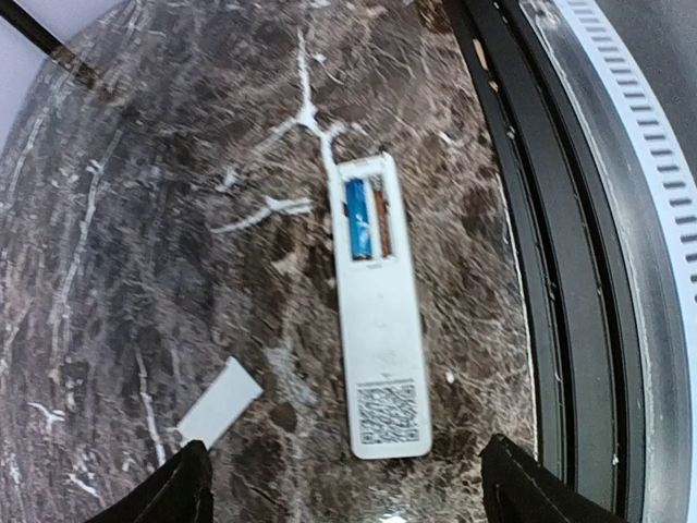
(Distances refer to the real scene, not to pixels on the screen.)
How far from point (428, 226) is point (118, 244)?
0.233 m

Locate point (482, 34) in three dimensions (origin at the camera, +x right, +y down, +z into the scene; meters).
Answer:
(0.102, -0.162, 0.218)

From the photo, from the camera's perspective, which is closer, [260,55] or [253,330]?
[253,330]

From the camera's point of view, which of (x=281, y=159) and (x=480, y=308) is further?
(x=281, y=159)

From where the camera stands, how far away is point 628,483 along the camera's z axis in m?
0.123

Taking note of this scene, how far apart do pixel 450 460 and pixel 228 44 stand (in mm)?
362

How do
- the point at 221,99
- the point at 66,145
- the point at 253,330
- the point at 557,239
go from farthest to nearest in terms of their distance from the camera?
the point at 66,145
the point at 221,99
the point at 253,330
the point at 557,239

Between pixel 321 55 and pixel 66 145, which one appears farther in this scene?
pixel 66 145

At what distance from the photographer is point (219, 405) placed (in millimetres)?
197

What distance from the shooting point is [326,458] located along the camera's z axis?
0.572 ft

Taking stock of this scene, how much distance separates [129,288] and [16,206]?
0.987 ft

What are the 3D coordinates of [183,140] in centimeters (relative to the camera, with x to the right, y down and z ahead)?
(-12.5, -9.8, 27.0)

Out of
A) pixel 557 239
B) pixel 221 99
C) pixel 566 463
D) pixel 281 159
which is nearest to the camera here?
pixel 566 463

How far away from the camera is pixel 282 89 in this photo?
9.93 inches

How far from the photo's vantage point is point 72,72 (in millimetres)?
416

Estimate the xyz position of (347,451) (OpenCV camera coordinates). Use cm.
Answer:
(0.4, 9.5, 17.2)

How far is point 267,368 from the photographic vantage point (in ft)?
0.647

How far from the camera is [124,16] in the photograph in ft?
1.360

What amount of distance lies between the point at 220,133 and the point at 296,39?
10.1cm

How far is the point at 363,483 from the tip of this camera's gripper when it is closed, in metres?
0.093

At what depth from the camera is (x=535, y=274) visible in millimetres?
170

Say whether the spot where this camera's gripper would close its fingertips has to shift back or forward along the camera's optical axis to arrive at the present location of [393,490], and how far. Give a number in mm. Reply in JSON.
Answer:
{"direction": "forward", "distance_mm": 68}

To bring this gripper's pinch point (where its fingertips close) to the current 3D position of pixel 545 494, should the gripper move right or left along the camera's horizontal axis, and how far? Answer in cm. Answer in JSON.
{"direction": "right", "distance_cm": 3.9}

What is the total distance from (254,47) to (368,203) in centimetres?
20.2

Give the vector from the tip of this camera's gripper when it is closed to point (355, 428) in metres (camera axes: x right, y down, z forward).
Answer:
(0.005, 0.019, 0.062)

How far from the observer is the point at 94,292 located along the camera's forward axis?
257mm

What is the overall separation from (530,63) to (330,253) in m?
0.183
